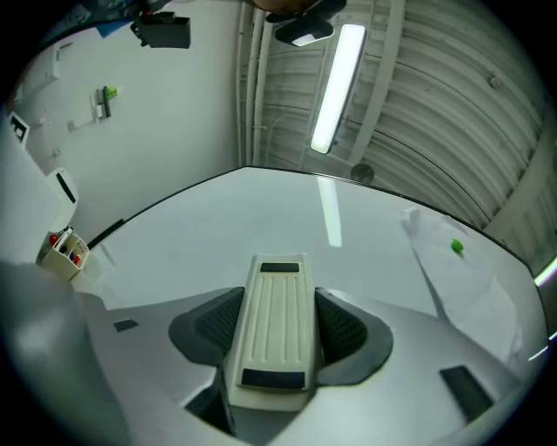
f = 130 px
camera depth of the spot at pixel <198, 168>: 1.6 m
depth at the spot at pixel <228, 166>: 1.9 m
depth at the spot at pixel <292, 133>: 1.5 m
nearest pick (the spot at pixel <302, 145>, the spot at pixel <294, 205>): The spot at pixel <294, 205>
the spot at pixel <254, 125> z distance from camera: 1.4 m
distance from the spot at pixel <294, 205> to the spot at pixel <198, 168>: 1.9 m
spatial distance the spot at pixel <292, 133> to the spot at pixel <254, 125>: 0.5 m
